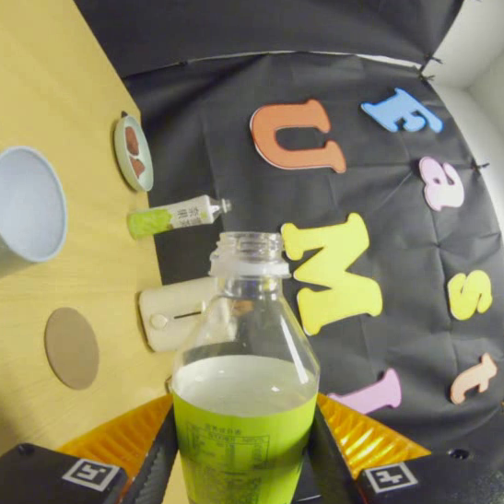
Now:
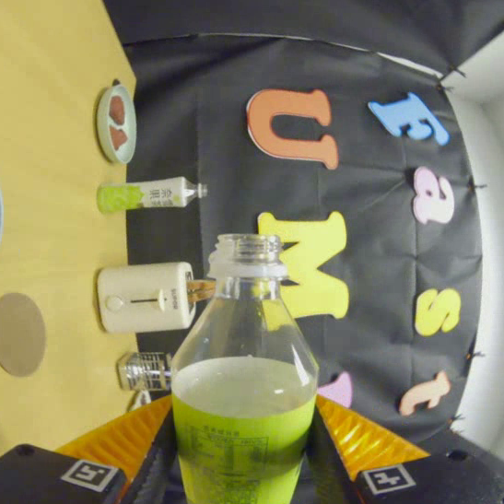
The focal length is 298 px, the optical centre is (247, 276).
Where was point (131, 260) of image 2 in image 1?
[165, 282]
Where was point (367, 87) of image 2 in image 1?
[356, 90]
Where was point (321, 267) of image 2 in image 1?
[349, 268]
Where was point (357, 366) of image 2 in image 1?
[401, 360]
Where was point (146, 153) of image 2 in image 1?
[164, 182]
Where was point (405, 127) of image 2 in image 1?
[400, 122]
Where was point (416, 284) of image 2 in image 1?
[444, 270]
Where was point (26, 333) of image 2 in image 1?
[80, 347]
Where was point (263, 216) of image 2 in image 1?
[286, 226]
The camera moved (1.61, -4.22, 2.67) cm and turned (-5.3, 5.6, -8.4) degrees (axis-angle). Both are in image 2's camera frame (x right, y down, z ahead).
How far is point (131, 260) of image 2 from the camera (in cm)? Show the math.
Match in image 1: (165, 282)
Lens distortion: too large to triangulate
Depth ≈ 73.2 cm
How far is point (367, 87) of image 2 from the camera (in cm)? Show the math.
Match in image 1: (356, 90)
Lens distortion: too large to triangulate
Depth ≈ 81.3 cm
